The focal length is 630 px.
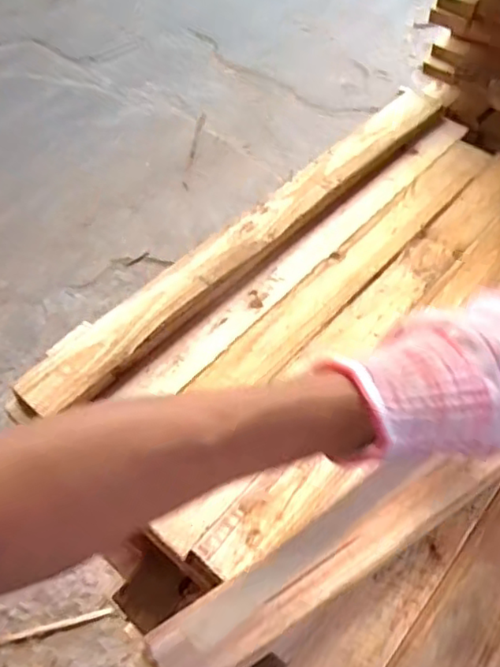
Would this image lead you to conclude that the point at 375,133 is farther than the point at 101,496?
Yes

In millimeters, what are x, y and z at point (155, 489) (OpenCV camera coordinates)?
(-45, 74, 307)

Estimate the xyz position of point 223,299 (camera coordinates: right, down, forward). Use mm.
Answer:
(-21, -28, 504)

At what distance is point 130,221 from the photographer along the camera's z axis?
6.911 feet

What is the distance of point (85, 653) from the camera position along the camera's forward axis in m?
1.32

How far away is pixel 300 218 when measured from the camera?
54.7 cm

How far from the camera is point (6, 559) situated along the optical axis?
29.1 cm

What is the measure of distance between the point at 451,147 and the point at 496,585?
421mm

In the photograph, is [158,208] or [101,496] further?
[158,208]

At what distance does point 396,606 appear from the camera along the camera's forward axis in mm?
376

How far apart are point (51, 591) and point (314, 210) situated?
3.791 ft

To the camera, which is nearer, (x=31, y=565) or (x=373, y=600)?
(x=31, y=565)

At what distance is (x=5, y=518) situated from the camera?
0.927 ft

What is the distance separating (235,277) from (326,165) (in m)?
0.16

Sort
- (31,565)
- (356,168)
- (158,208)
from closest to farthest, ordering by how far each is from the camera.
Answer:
1. (31,565)
2. (356,168)
3. (158,208)

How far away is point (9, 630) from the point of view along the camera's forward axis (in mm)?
1331

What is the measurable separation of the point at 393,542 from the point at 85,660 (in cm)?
114.1

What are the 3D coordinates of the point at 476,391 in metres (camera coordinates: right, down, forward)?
(0.099, 0.025, 0.277)

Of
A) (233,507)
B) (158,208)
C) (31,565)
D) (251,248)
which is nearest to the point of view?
(31,565)

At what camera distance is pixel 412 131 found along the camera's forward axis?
62.3cm

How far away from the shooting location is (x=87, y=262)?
2006 mm

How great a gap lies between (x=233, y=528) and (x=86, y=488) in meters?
0.14

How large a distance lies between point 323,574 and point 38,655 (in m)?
1.17
